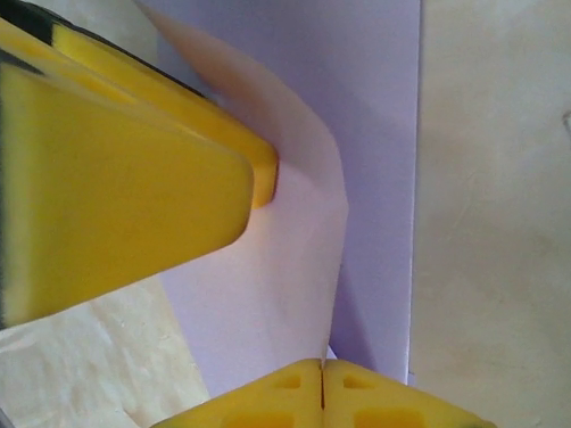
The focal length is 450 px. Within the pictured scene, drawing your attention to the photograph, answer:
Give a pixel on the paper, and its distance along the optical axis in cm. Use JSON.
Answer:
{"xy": [374, 107], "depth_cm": 9.9}

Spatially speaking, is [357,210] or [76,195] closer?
[76,195]

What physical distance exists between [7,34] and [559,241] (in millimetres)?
98

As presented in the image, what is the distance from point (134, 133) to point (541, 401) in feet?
0.28

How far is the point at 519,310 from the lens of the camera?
3.20 inches

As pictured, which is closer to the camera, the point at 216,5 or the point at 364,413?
the point at 364,413

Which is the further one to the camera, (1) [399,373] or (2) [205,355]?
(2) [205,355]

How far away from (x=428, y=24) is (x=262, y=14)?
4.9 centimetres

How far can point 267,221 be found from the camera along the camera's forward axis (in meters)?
0.12

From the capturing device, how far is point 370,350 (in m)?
0.10

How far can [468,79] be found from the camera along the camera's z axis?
0.08 meters

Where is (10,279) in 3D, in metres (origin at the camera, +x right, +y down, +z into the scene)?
(-0.037, 0.009, 0.063)

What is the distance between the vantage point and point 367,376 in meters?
0.08

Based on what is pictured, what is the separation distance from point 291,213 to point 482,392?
6.1cm

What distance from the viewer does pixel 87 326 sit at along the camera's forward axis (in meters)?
0.21

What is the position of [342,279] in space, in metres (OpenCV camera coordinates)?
(0.014, 0.016, 0.109)

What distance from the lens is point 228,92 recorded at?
0.434 feet

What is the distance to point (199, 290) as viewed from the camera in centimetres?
15.0
